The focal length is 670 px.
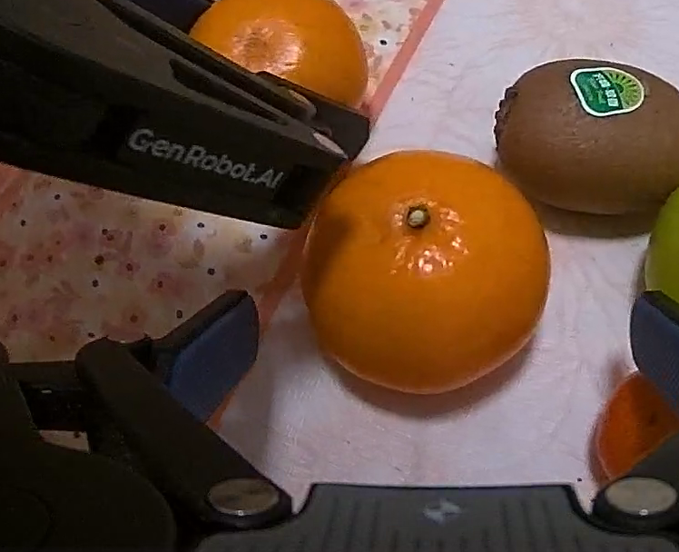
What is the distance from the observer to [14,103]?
0.279 feet

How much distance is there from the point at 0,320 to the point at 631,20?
0.830 feet

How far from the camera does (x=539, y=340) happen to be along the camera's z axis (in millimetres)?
186

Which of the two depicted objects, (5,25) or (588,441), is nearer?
(5,25)

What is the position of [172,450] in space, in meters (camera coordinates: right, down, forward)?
(-0.019, 0.020, 0.073)

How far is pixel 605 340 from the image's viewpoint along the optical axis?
18.3 cm

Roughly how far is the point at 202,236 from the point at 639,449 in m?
0.14

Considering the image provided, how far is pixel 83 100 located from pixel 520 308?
0.11m

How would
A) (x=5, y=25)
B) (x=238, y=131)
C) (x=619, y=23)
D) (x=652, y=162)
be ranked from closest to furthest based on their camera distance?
1. (x=5, y=25)
2. (x=238, y=131)
3. (x=652, y=162)
4. (x=619, y=23)

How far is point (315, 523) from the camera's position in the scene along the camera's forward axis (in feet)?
0.19

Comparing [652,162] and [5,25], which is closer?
[5,25]

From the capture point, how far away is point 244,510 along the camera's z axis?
0.200 ft

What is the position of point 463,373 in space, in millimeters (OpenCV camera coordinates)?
(29, 24, 159)

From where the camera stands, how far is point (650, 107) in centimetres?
17.0

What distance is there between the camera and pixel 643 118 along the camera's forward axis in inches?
6.64

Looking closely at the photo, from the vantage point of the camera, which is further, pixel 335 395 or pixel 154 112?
pixel 335 395

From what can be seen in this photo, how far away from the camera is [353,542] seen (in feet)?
0.18

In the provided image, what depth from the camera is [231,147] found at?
111 mm

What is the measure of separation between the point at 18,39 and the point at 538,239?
0.12 metres

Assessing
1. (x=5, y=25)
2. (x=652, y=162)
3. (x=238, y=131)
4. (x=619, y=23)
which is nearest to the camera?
(x=5, y=25)

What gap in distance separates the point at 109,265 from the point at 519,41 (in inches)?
6.45

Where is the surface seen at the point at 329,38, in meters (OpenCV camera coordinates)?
(-0.004, -0.068, 0.189)

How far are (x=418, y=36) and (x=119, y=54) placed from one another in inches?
6.45
